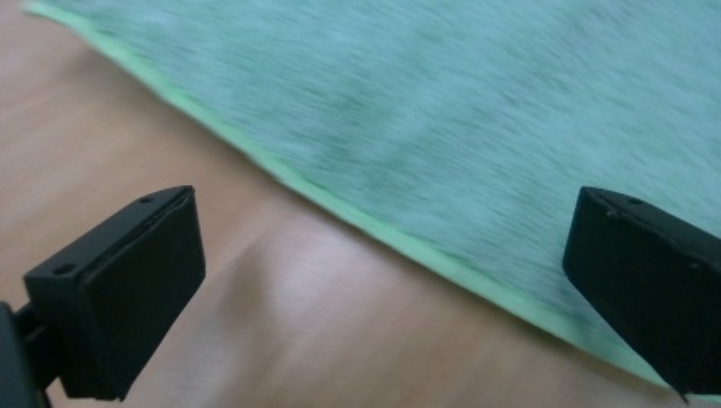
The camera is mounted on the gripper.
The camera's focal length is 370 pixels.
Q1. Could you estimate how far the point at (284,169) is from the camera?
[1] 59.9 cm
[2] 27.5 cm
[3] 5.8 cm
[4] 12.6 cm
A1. 4

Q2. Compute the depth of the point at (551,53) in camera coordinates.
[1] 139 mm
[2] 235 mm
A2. 1

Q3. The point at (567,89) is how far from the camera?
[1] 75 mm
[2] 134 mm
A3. 2

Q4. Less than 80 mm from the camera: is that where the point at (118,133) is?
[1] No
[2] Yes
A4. 1

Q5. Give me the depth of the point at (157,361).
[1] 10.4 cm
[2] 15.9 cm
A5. 1

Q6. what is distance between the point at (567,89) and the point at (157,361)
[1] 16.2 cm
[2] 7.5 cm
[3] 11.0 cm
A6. 1

